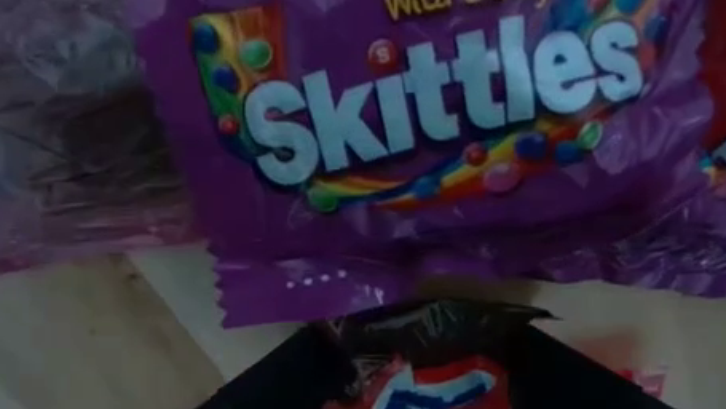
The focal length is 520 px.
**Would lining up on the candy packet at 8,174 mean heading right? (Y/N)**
N

